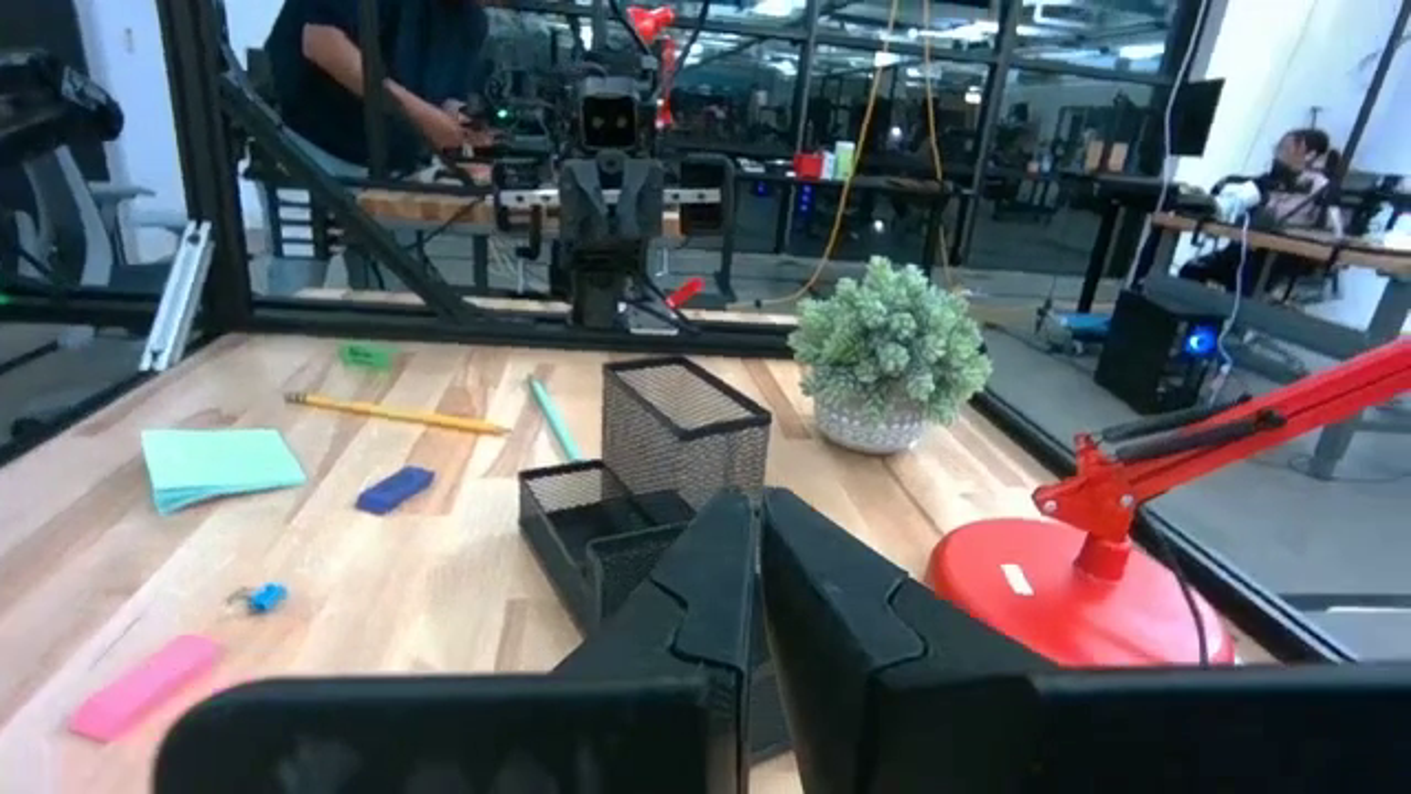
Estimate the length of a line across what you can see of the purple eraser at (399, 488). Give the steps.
Actual size ≈ 4.9 cm
Endpoints: (363, 509), (428, 472)
Apparent size = √((428 - 363)² + (509 - 472)²) = 75 px
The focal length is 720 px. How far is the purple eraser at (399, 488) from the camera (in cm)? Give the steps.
Distance from the camera = focal length × actual size / apparent size = 720 × 4.9 / 75 = 47.0 cm
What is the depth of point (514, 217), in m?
0.591
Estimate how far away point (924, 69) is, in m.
4.226
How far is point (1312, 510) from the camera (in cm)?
257.1
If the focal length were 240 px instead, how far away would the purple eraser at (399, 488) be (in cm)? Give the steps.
Distance from the camera = focal length × actual size / apparent size = 240 × 4.9 / 75 = 15.7 cm
